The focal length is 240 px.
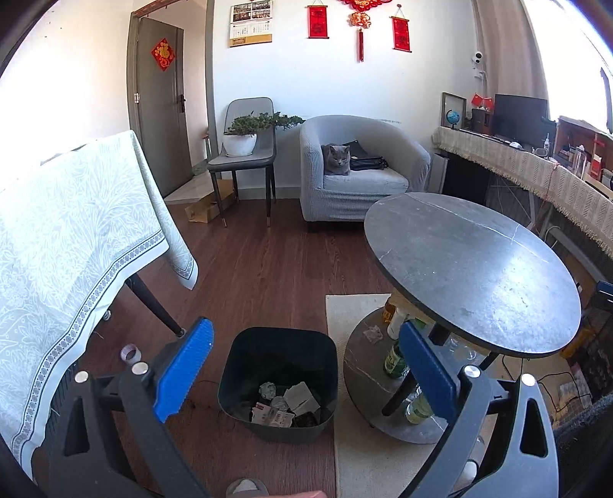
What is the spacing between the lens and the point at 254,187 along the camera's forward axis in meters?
1.825

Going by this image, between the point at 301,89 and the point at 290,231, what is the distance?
1.036 metres

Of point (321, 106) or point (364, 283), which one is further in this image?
point (321, 106)

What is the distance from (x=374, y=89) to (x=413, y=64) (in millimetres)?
418

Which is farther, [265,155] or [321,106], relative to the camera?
[321,106]

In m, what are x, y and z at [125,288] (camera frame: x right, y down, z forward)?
(-0.952, 0.204, 0.961)

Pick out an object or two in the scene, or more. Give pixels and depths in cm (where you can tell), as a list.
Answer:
- pale green tablecloth [76, 238]
- dark bin [277, 352]: 53.8 cm

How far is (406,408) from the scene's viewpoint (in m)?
0.432

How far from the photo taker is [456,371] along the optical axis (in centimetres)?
6.6

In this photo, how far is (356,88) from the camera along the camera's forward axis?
4.559 ft

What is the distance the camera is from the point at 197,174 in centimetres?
271.8

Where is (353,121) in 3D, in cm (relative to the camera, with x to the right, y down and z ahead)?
(32.7, -89.1, 145.2)

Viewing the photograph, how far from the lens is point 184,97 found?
81.26 inches

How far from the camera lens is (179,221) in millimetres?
1600

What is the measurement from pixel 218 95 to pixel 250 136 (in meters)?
0.585

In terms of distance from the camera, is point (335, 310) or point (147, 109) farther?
point (147, 109)

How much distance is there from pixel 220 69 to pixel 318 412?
2059mm

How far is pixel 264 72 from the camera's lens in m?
1.328
